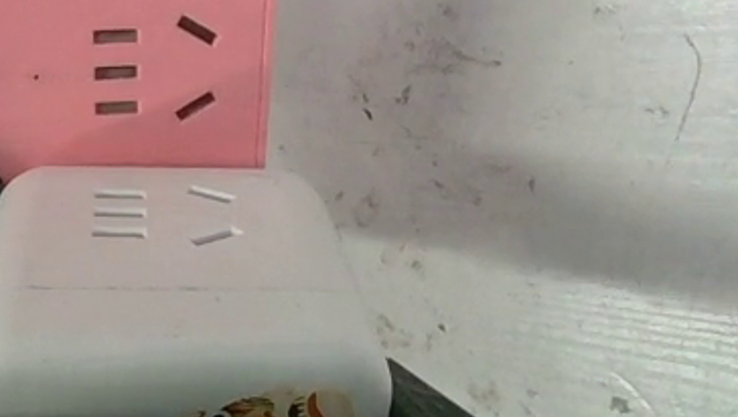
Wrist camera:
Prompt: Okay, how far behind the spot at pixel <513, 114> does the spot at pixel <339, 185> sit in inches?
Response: It's 1.4 inches deeper.

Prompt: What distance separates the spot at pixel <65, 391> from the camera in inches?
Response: Maybe 3.9 inches.

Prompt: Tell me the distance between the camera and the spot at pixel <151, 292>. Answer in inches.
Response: Roughly 4.4 inches from the viewpoint.

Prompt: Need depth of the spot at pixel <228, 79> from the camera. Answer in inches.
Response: I'd say 5.9 inches.

